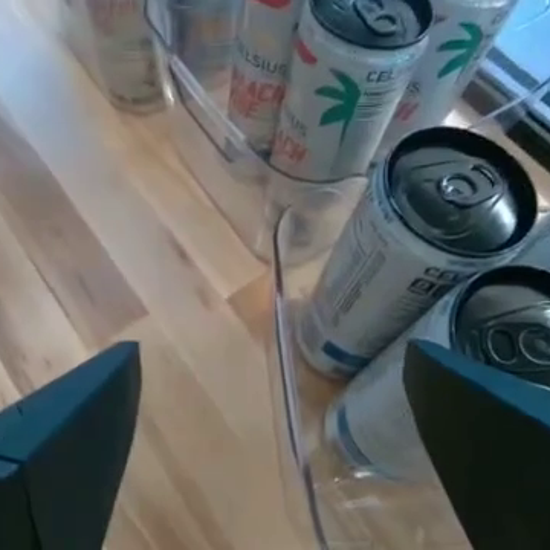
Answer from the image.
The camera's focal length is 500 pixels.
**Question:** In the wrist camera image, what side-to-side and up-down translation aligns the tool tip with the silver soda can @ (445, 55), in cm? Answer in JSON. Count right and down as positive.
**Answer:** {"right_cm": 8.9, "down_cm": -7.1}

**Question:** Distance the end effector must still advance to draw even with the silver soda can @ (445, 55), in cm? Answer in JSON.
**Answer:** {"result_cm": 15.6}

